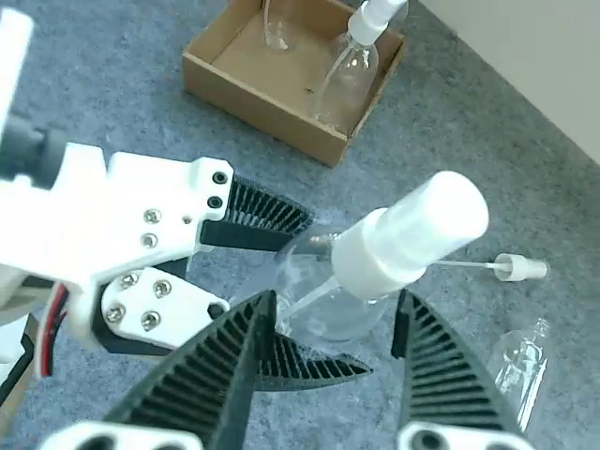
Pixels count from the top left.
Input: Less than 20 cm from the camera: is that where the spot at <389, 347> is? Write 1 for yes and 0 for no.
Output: 0
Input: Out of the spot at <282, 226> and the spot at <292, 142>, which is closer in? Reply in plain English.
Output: When the spot at <282, 226> and the spot at <292, 142> are compared by distance to the camera, the closer is the spot at <282, 226>.
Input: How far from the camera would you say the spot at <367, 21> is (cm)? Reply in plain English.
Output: The spot at <367, 21> sits 27.6 cm from the camera.
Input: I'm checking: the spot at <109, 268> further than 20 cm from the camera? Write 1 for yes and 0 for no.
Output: 0
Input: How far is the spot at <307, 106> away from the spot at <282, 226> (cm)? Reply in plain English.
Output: The spot at <282, 226> lies at a distance from the spot at <307, 106> of about 24.8 cm.
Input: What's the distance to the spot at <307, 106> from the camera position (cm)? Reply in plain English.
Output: The spot at <307, 106> appears at a camera distance of 39.0 cm.
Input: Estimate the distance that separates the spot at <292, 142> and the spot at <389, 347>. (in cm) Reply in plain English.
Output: The distance of the spot at <292, 142> from the spot at <389, 347> is about 18.5 cm.
